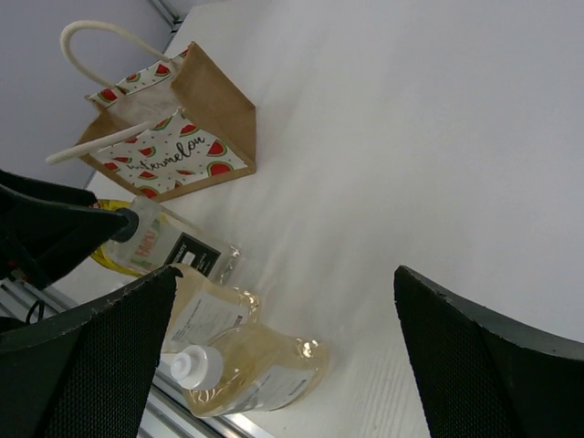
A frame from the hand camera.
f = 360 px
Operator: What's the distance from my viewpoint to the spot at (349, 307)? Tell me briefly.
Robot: Roughly 40.4 centimeters from the viewpoint.
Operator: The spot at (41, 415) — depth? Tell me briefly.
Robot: I'd estimate 6.9 centimeters.
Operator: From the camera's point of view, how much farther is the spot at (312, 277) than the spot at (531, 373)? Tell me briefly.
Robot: Depth difference is 37.4 centimeters.
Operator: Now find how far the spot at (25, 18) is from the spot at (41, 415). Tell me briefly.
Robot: It comes to 87.9 centimeters.
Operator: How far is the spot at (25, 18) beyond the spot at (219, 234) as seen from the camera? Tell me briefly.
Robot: The gap is 14.8 centimeters.
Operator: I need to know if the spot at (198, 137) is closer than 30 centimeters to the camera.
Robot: No.
